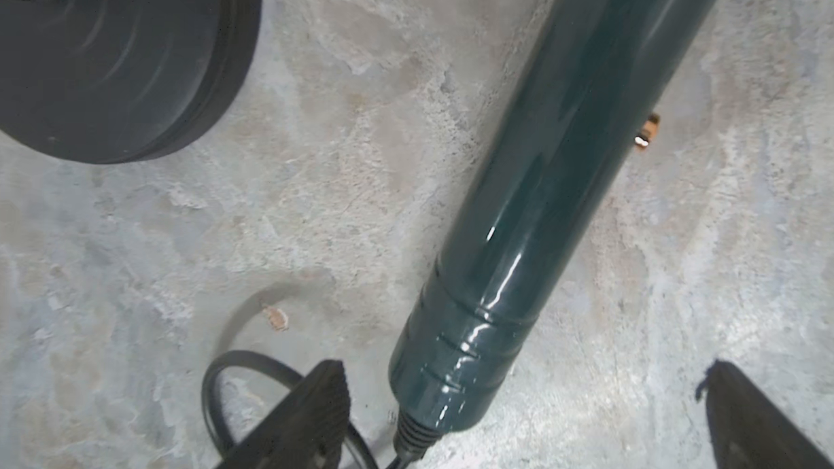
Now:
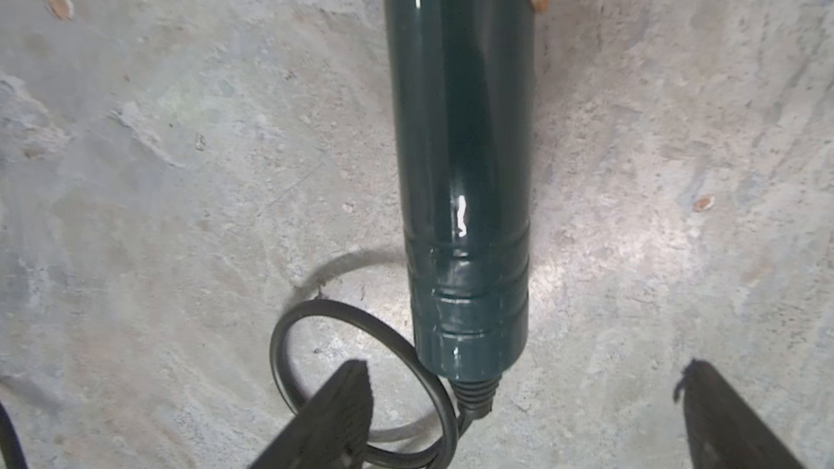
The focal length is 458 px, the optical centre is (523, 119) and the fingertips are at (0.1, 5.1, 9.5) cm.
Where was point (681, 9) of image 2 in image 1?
[811, 266]
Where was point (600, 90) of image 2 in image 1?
[747, 338]
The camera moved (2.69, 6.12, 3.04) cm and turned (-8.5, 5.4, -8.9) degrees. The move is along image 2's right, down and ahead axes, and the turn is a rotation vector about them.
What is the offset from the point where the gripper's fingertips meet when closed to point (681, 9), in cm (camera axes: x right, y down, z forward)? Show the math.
Same point in image 1: (811, 266)
Lens distortion: small, but non-square pixels can throw off triangulation
Estimated depth ~ 12.5 cm
Right of the camera ~ 4.3 cm
Down from the camera ~ -2.8 cm
Offset = (right, down, depth) - fingertips = (4.3, -2.8, 12.5) - (0.1, 5.1, 9.5) = (4.2, -7.9, 3.0) cm
Would closing now pinch that exact spot? no
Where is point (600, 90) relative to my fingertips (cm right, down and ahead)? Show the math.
Same point in image 1: (747, 338)
Lens distortion: small, but non-square pixels can throw off triangulation
Estimated depth ~ 13.3 cm
Right of the camera = (x - centre x) * depth / focal length = (600 - 523) * 13.3 / 458 = 2.2 cm
Down from the camera = (y - centre y) * depth / focal length = (90 - 119) * 13.3 / 458 = -0.8 cm
Offset = (right, down, depth) - fingertips = (2.2, -0.8, 13.3) - (0.1, 5.1, 9.5) = (2.1, -5.9, 3.8) cm
Would closing now pinch that exact spot? no
